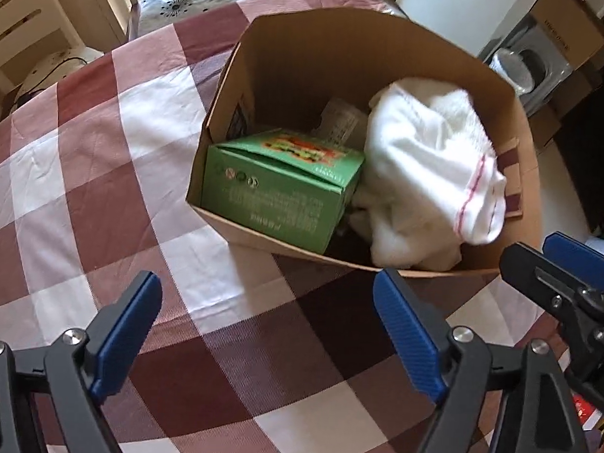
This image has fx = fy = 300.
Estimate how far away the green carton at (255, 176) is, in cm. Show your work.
Real span ≈ 8.4 cm
Edge pixels: (205, 162), (346, 204)
Span in pixels = √((346 - 205)² + (204 - 162)²) = 147 px
Distance = focal length × real span / span in pixels = 300 × 8.4 / 147 = 17.1 cm
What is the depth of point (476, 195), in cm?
16.2
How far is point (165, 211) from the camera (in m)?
0.329
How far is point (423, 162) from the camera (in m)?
0.189
